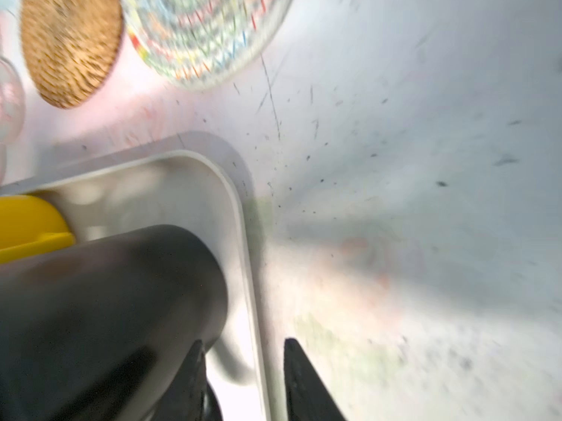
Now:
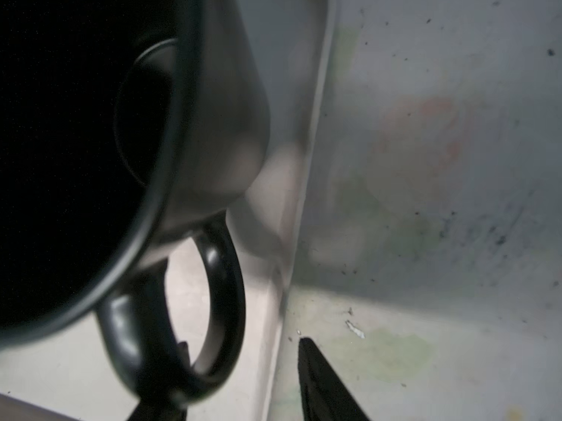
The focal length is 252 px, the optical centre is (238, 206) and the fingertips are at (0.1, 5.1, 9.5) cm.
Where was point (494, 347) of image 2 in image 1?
out of view
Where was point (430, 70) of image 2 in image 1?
[337, 217]
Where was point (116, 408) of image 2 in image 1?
out of view
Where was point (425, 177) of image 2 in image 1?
[366, 308]
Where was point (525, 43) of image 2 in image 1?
[414, 181]
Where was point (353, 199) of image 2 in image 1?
[309, 332]
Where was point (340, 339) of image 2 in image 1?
out of view
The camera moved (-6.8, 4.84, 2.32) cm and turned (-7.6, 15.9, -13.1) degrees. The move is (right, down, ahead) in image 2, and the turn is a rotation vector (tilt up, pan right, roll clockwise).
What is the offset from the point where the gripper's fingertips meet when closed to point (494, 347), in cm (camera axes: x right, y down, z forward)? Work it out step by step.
In image 1: out of view, so can't triangulate
Depth by eye ~ 11.8 cm
Right of the camera ~ 12.1 cm
Down from the camera ~ 6.2 cm
Offset = (right, down, depth) - fingertips = (12.1, 6.2, 11.8) - (0.1, 5.1, 9.5) = (12.0, 1.1, 2.3) cm
Would closing now pinch that exact spot? no
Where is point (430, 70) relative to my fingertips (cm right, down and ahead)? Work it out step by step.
In image 1: (337, 217)
Lens distortion: small
Corrected for the turn = (337, 217) rotated by (7.6, -15.9, 13.1) degrees = (262, 197)
Parallax in x = 262 - 430 = -168 px
Pixels from centre = 262 - 238 = 24 px
Depth = (focal length * move right - pixels from centre * move ahead) / parallax = (252 * (-6.8) - 24 * 2.32) / (-168) = (-1713.6 - 55.68) / (-168) = -1769.28 / (-168) = 10.5 cm
Right of the camera ~ 8.0 cm
Down from the camera ~ -5.3 cm
Offset = (right, down, depth) - fingertips = (8.0, -5.3, 10.5) - (0.1, 5.1, 9.5) = (7.9, -10.4, 1.0) cm
Would closing now pinch that exact spot? no
